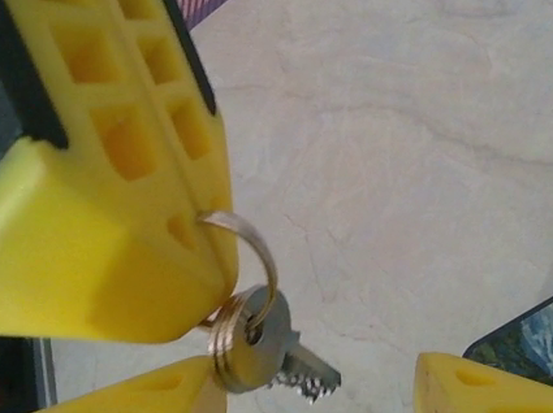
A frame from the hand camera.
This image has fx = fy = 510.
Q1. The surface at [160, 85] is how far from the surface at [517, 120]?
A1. Around 30.9 centimeters.

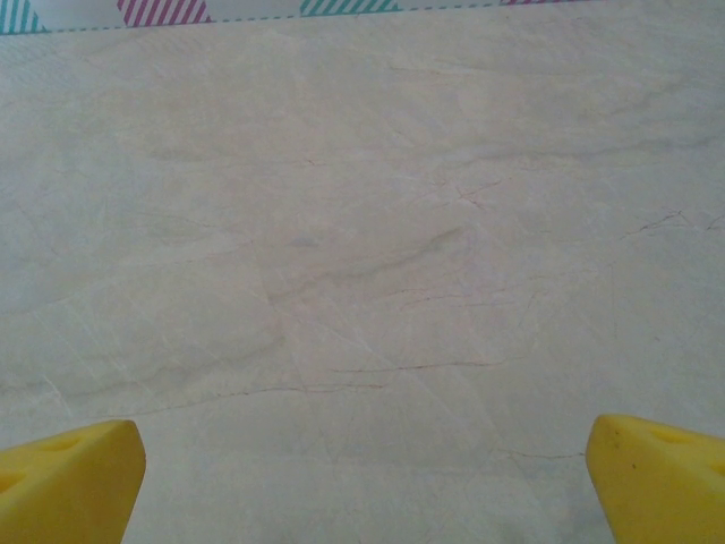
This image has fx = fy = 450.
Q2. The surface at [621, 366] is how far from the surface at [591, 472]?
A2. Around 8.6 centimeters.

